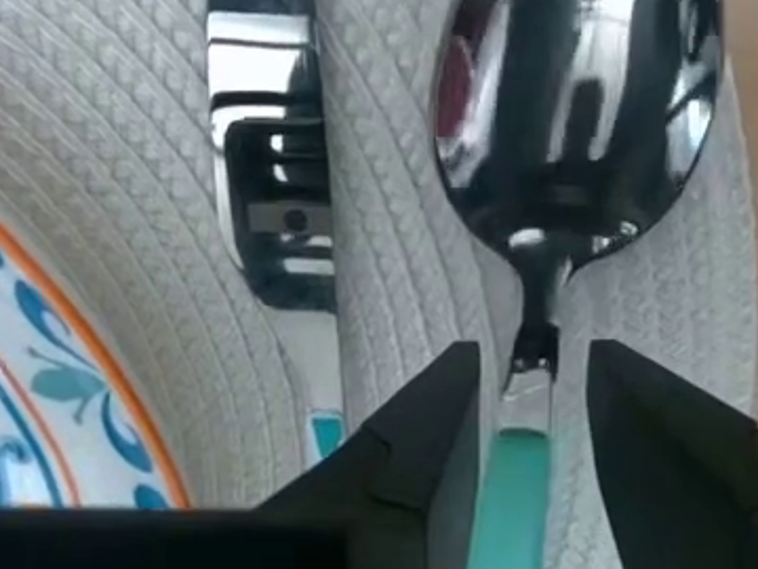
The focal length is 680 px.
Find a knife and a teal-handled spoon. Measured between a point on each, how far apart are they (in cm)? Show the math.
Knife: at (257, 79), depth ≈ 9.9 cm
Teal-handled spoon: at (580, 57), depth ≈ 9.1 cm
Gap in the image plane ≈ 4.6 cm
Depth gap = 9.9 − 9.1 = 0.8 cm
Straight-line distance = √(gap in the image plane² + depth gap²) = √(4.6² + 0.8²) = 4.7 cm
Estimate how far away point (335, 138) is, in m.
0.103
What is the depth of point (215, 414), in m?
0.122
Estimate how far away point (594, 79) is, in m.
0.092
